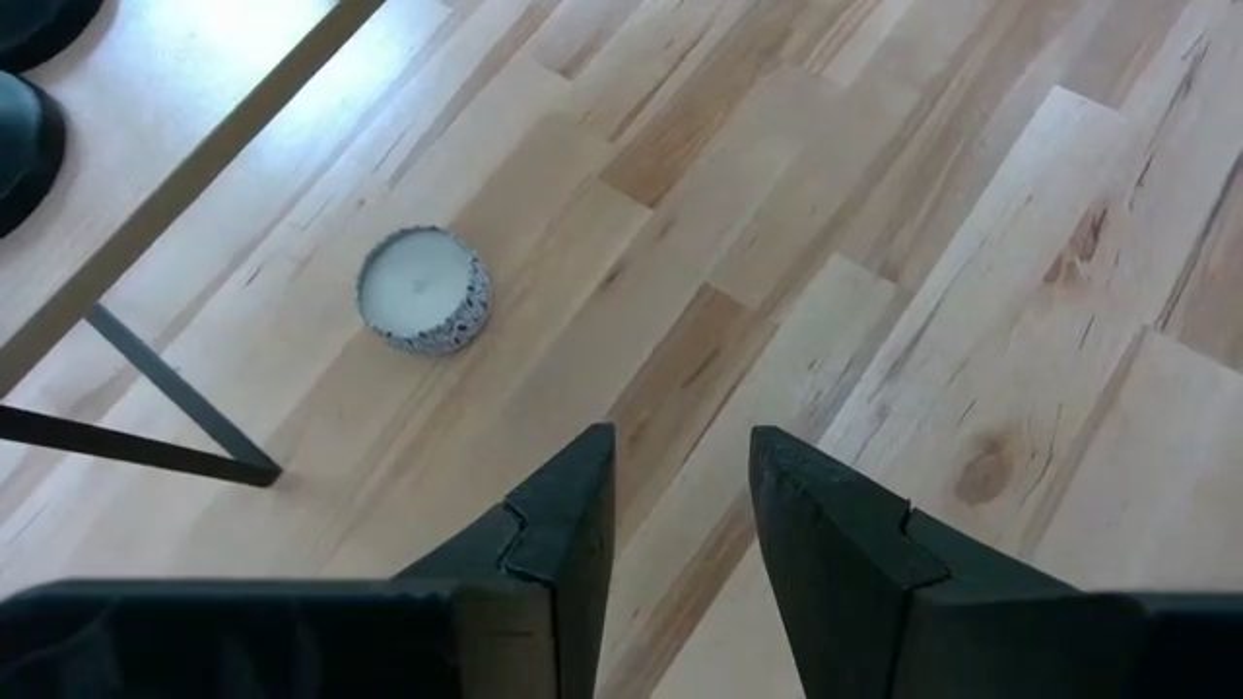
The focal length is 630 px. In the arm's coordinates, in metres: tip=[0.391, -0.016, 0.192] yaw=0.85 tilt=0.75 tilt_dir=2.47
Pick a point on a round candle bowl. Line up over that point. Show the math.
Round candle bowl: pixel (424, 284)
Going straight down, the gripper lands at: (672, 560)
Gap right in the image ≈ -0.115 m
Gap up in the image ≈ 0.124 m
Image right, in the arm's axes = (cos(yaw), sin(yaw)) = (cos(0.85), sin(0.85)) = (0.660, 0.751)
Image up, in the arm's axes = (-sin(yaw), cos(yaw)) = (-0.751, 0.660)
Move = gap right × image right + gap up × image up = -0.115 × (0.660, 0.751) + 0.124 × (-0.751, 0.660) = (-0.169, -0.005) m
Goal = tip + move = (0.391, -0.016) + (-0.169, -0.005) = (0.222, -0.021) m
Length of the move = √((-0.169)² + (-0.005)²) = 0.169 m
Already lined up (within 0.02 m)? 0.169 ≥ 0.02, so no
